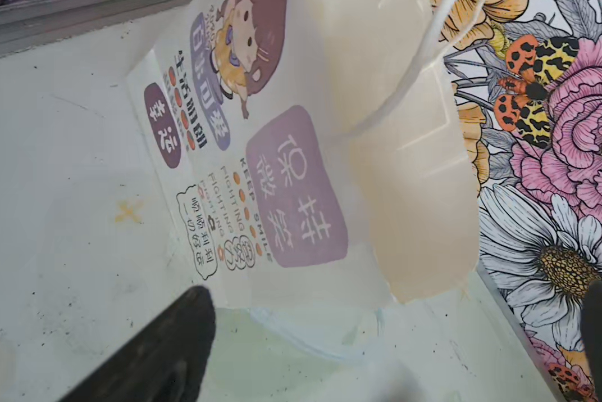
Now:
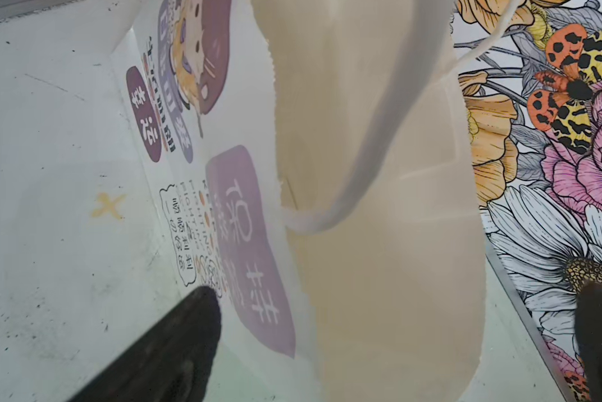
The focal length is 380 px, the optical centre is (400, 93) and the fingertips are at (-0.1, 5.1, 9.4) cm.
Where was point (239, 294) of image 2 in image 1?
[285, 235]
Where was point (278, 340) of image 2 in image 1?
[329, 251]
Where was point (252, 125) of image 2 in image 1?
[310, 87]
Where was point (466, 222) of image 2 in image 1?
[462, 170]
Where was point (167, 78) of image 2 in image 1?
[205, 79]
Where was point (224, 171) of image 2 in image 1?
[276, 133]
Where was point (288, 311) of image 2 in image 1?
[342, 220]
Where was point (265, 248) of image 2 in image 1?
[321, 177]
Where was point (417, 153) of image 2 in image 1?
[414, 125]
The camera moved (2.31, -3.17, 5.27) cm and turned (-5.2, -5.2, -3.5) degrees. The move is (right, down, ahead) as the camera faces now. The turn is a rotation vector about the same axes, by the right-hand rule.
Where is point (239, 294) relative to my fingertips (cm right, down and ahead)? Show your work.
In image 1: (285, 235)
Lens distortion: small
Without the rotation = (285, 235) rotated by (5.2, 5.2, 3.5) degrees = (317, 188)
Shift in y = 188 - 294 = -106 px
Pixels from centre = 188 - 93 = 95 px
Depth = (focal length * move down - pixels from centre * move ahead) / shift = (380 * (-3.17) - 95 * 5.27) / (-106) = (-1204.6 - 500.65) / (-106) = -1705.25 / (-106) = 16.1 cm
Right of the camera ≈ -6.8 cm
Down from the camera ≈ 8.1 cm
Offset = (right, down, depth) - fingertips = (-6.8, 8.1, 16.1) - (-0.1, 5.1, 9.4) = (-6.7, 3.0, 6.7) cm
If I closed now, would that point be between the fingertips? no
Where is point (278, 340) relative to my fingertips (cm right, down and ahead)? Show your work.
In image 1: (329, 251)
Lens distortion: small
Without the rotation = (329, 251) rotated by (5.2, 5.2, 3.5) degrees = (358, 207)
Shift in y = 207 - 340 = -133 px
Pixels from centre = 207 - 93 = 114 px
Depth = (focal length * move down - pixels from centre * move ahead) / shift = (380 * (-3.17) - 114 * 5.27) / (-133) = (-1204.6 - 600.78) / (-133) = -1805.38 / (-133) = 13.6 cm
Right of the camera ≈ -4.3 cm
Down from the camera ≈ 8.3 cm
Offset = (right, down, depth) - fingertips = (-4.3, 8.3, 13.6) - (-0.1, 5.1, 9.4) = (-4.2, 3.2, 4.2) cm
If I closed now, would that point be between the fingertips? no
